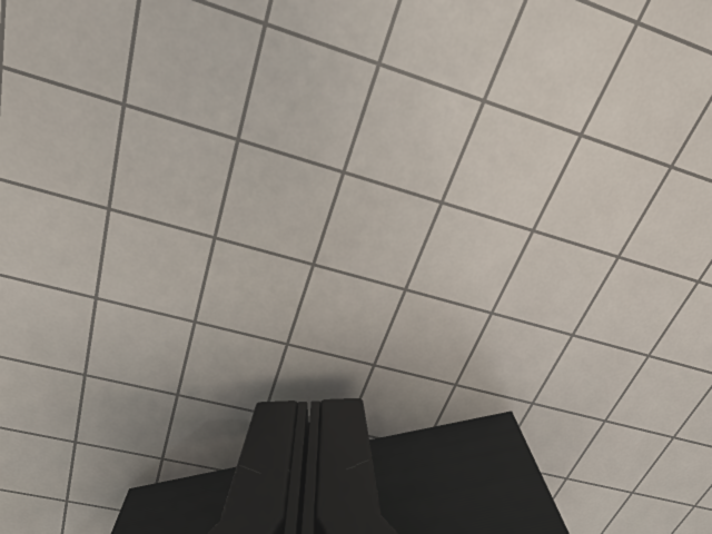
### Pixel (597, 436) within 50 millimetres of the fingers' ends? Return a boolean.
false

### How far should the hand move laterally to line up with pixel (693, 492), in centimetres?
10.7 centimetres right

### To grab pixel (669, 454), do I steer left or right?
right

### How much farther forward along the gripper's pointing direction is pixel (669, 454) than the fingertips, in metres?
approximately 0.015 metres

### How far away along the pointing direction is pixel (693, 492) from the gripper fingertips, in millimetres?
approximately 15 millimetres

